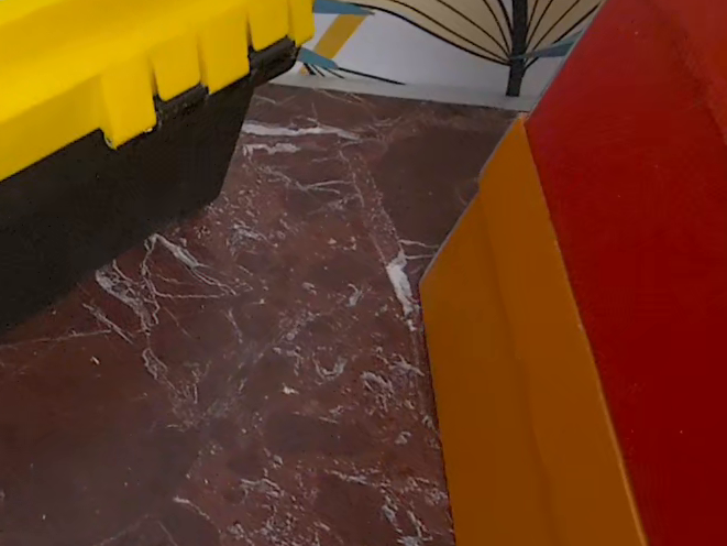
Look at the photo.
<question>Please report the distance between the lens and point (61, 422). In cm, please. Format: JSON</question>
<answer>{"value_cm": 33.2}</answer>
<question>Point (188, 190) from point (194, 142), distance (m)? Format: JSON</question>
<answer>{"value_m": 0.047}</answer>
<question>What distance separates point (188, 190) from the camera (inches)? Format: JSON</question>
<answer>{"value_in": 15.9}</answer>
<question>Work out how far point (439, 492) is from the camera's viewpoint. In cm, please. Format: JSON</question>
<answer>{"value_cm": 39.0}</answer>
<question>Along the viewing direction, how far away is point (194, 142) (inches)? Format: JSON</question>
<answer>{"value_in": 14.3}</answer>
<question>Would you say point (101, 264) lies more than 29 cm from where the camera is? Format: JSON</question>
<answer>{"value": true}</answer>
